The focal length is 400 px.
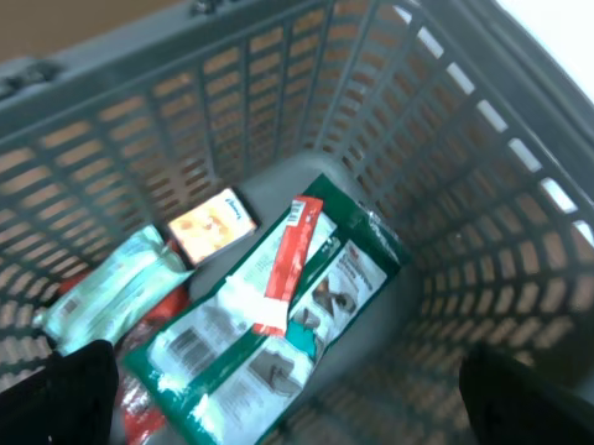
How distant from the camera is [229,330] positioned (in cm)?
38.4

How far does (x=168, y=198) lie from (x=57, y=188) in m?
0.109

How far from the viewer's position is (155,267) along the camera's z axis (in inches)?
14.58

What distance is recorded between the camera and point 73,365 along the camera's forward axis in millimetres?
78

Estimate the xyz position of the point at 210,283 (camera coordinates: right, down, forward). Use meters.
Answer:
(-0.091, 0.064, 0.421)

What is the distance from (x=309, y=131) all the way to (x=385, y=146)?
8.4cm

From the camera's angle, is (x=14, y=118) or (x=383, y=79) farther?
(x=383, y=79)

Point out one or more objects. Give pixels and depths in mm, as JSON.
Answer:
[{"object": "grey basket", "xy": [260, 100], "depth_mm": 327}, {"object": "red strip", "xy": [290, 258], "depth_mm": 428}, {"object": "green-and-white packet", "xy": [260, 334], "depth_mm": 390}]

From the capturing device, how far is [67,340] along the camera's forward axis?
0.349m

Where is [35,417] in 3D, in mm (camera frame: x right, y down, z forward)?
(-44, 33, 65)

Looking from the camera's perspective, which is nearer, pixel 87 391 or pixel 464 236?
pixel 87 391

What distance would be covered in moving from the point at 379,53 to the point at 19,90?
0.257 meters

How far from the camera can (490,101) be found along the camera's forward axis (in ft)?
0.916

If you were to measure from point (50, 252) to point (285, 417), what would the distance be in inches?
9.89

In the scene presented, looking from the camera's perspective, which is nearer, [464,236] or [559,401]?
[559,401]

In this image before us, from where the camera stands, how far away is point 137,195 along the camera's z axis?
1.080 ft

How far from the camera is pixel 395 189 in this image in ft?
1.347

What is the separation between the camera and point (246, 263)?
42.8 centimetres
